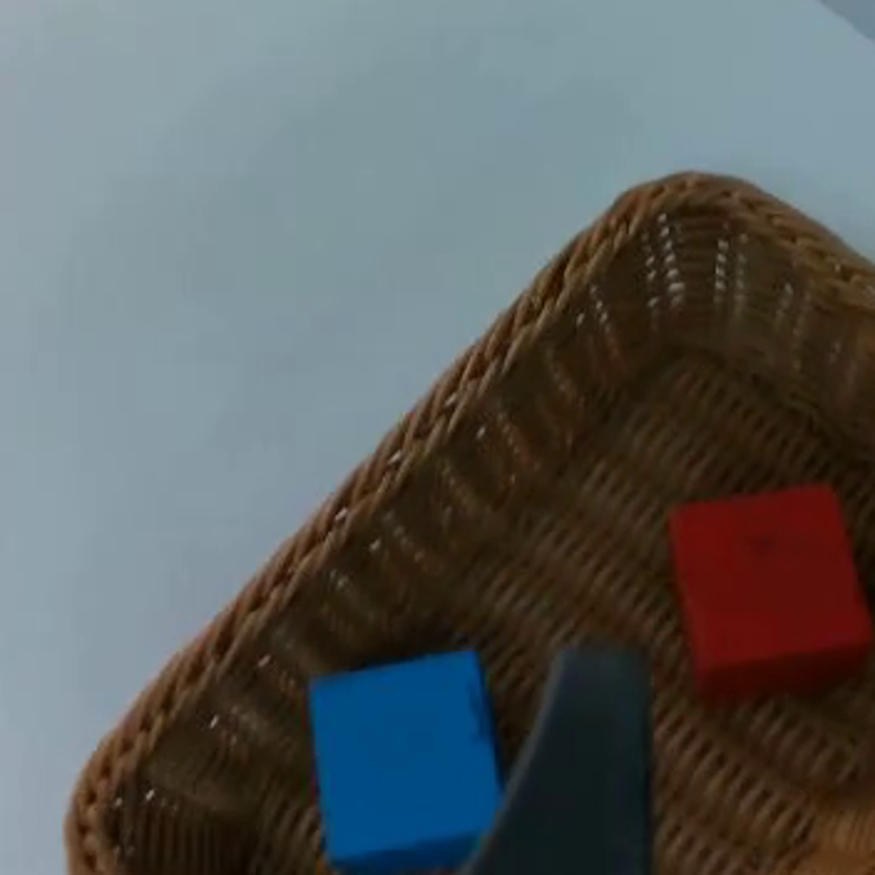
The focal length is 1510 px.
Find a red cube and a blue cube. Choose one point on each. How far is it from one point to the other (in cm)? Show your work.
Red cube: at (771, 587), depth ≈ 43.3 cm
Blue cube: at (403, 764), depth ≈ 41.8 cm
Gap across the image ≈ 11.3 cm
Depth gap = 43.3 - 41.8 = 1.5 cm
Straight-line distance = √(gap across the image² + depth gap²) = √(11.3² + 1.5²) = 11.4 cm
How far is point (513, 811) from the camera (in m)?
0.090
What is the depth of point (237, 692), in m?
0.444
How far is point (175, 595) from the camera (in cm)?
50.6
